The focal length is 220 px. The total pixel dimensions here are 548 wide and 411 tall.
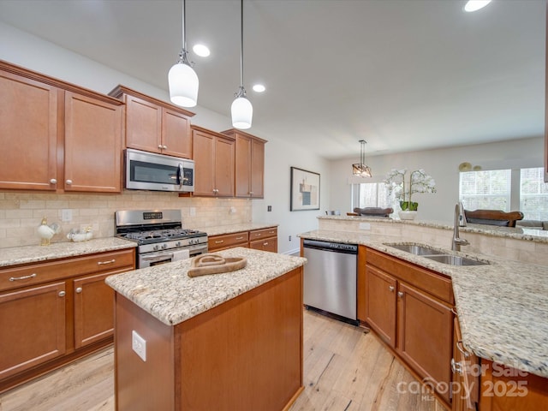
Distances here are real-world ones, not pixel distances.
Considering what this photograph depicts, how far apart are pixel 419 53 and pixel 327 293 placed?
2.54 m

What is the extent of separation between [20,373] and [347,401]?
226 centimetres

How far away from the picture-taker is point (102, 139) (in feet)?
6.72

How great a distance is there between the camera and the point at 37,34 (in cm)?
193

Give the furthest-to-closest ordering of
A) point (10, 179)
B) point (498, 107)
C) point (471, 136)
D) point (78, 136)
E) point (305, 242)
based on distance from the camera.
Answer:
point (471, 136)
point (498, 107)
point (305, 242)
point (78, 136)
point (10, 179)

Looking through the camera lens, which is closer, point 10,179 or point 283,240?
point 10,179

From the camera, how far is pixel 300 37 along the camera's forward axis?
1.89 meters

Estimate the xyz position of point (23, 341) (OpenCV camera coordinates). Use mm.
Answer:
(-1724, 934, 1534)

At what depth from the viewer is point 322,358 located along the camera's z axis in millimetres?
1882

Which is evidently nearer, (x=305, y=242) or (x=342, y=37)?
(x=342, y=37)

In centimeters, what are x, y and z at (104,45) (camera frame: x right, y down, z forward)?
(-154, -146, 204)

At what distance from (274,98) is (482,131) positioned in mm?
4138

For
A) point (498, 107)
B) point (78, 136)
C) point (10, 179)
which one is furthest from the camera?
point (498, 107)

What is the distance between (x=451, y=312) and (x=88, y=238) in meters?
2.95

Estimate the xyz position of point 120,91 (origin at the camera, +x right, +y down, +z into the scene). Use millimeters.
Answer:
(-1506, -1120, 2184)

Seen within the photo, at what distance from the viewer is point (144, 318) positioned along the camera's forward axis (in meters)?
0.94

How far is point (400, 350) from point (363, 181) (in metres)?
5.46

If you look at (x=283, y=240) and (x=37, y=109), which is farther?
(x=283, y=240)

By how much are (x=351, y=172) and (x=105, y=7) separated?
636 centimetres

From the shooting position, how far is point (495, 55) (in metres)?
2.09

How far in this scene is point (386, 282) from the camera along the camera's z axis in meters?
1.92

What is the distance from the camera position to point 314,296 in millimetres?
2561

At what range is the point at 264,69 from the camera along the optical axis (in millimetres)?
2365
